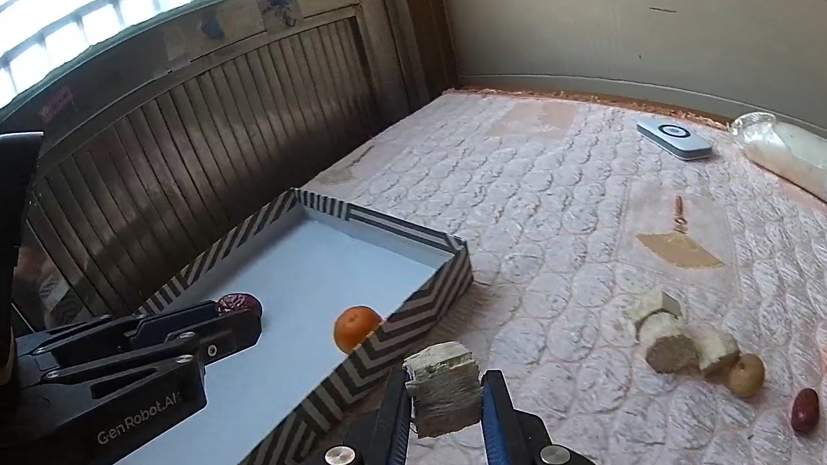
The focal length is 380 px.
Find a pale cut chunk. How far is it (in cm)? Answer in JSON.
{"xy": [443, 388], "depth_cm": 11.4}
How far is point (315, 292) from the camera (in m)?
0.29
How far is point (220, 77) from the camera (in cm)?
41.1
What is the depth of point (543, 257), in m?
0.28
